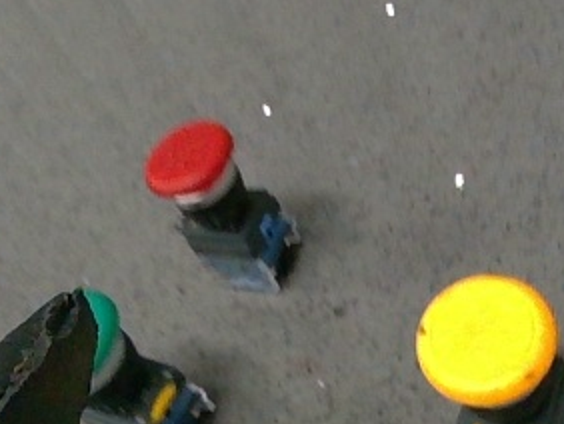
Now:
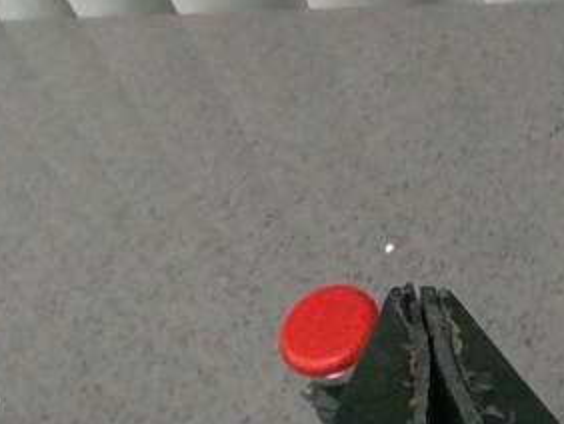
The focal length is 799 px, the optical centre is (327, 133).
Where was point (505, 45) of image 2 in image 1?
out of view
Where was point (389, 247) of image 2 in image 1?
[266, 109]
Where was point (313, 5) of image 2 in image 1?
out of view
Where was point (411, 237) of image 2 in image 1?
[286, 99]
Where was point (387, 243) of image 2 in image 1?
[264, 106]
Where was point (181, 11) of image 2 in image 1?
out of view
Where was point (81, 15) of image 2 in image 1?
out of view
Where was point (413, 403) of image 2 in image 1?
on the gripper
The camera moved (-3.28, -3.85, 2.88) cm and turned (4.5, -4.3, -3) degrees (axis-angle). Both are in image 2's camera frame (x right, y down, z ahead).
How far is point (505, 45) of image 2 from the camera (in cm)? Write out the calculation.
In image 1: out of view, so can't triangulate
Depth ~ 52.1 cm
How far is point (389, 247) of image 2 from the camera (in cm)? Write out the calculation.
In image 1: (266, 109)
Lens distortion: small
Corrected for the turn = (266, 109) rotated by (-4.5, 4.3, 3) degrees = (326, 170)
Disparity in y = 170 - 247 = -77 px
Pixels from centre = 170 - 133 = 37 px
Depth = (focal length * move down - pixels from centre * move ahead) / disparity = (799 * (-3.85) - 37 * 2.88) / (-77) = (-3076.15 - 106.56) / (-77) = -3182.71 / (-77) = 41.3 cm
